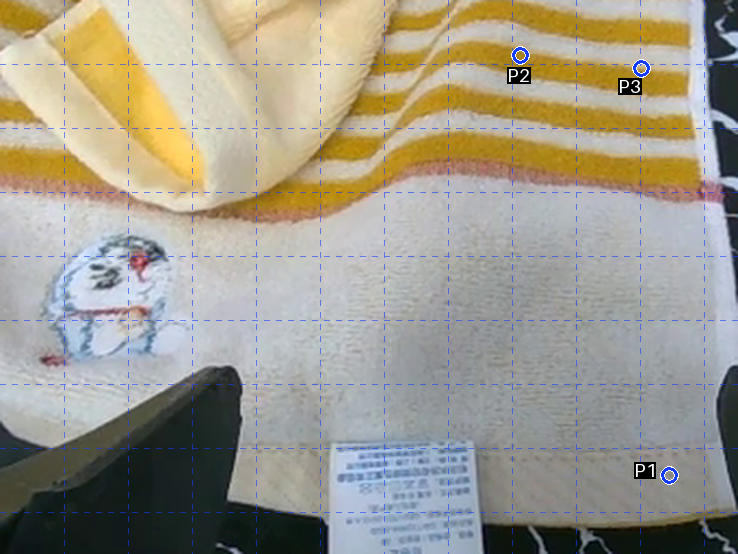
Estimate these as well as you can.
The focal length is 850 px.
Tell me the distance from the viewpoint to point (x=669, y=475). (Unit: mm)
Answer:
192 mm.
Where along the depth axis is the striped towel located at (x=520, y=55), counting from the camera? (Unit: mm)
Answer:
239 mm.
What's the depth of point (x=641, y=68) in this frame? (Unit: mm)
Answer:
240 mm.
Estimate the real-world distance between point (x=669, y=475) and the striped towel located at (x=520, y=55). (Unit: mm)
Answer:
123 mm.
